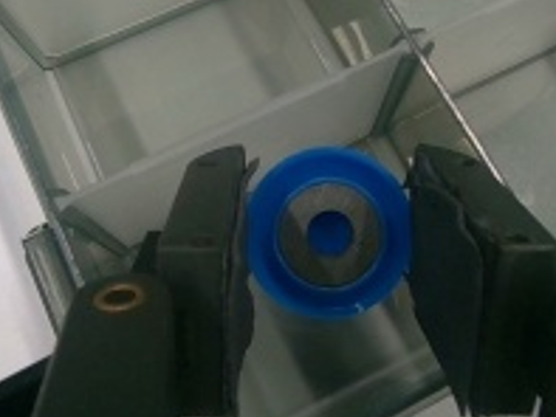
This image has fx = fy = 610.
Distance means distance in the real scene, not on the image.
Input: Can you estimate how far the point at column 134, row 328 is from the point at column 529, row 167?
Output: 10.5cm
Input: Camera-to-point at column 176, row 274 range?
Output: 6.9cm
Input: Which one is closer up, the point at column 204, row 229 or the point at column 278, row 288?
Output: the point at column 204, row 229
